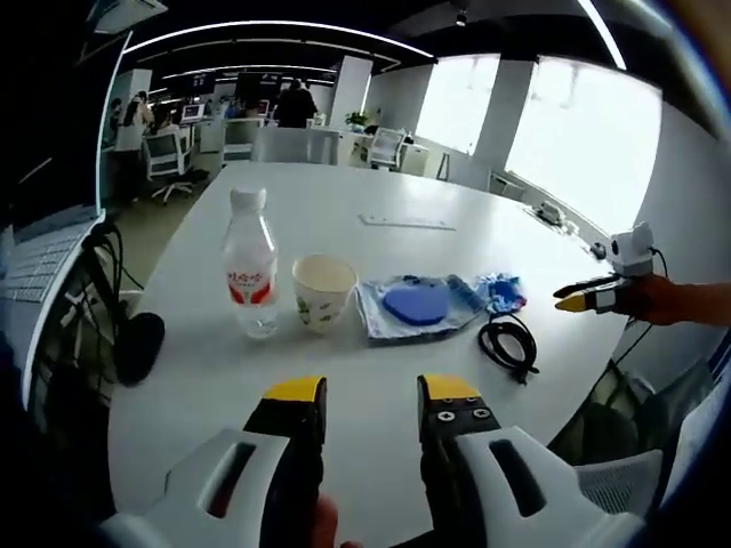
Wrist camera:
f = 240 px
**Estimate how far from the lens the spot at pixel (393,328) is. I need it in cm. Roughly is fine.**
Roughly 32 centimetres from the viewpoint.

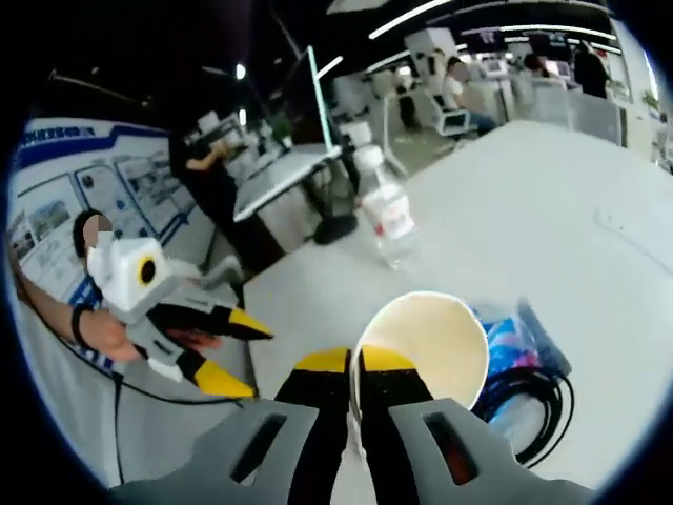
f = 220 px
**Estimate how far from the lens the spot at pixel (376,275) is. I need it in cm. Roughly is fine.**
Roughly 33 centimetres from the viewpoint.

